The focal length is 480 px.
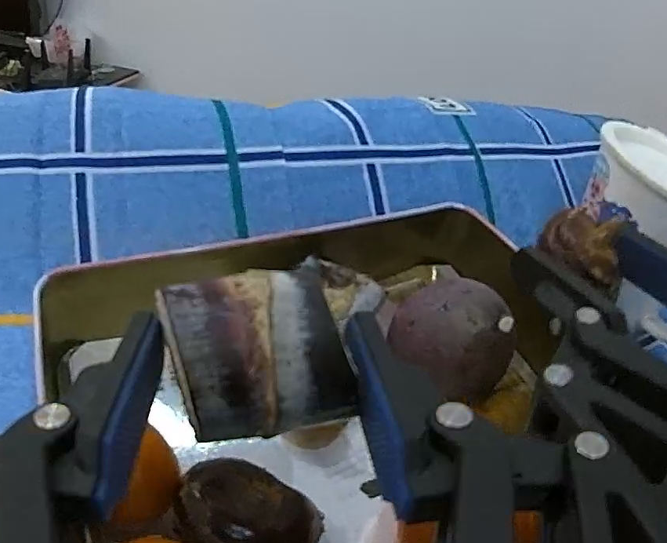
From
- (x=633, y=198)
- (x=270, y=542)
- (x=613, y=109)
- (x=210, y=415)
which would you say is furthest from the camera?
(x=613, y=109)

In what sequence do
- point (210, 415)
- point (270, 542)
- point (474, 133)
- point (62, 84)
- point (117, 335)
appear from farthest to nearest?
point (62, 84), point (474, 133), point (117, 335), point (270, 542), point (210, 415)

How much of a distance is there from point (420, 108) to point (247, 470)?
0.799ft

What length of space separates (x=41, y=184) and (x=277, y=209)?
120 mm

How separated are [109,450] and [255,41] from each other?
4.244 feet

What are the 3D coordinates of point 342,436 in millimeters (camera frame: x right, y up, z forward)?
(5, -64, 178)

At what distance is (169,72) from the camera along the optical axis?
4.280 ft

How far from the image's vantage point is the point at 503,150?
11.83 inches

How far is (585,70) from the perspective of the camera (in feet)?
3.148

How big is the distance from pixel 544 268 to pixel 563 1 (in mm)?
1061

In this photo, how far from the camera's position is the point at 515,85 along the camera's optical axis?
1.043 m

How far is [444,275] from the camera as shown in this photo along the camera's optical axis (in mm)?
253

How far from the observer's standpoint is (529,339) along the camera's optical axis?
218mm

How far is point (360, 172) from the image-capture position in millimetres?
257

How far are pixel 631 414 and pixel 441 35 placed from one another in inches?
44.43

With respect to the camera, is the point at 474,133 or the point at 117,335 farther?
the point at 474,133

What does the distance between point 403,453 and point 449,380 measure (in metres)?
0.100

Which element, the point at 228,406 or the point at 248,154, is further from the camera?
the point at 248,154

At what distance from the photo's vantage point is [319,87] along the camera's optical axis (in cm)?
120.4

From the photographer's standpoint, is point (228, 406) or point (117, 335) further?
point (117, 335)

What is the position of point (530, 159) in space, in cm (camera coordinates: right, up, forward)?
(13.9, 7.2, 30.8)

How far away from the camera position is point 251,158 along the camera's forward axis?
0.781ft

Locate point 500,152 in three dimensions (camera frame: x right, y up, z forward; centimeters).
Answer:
(11.3, 7.5, 29.9)
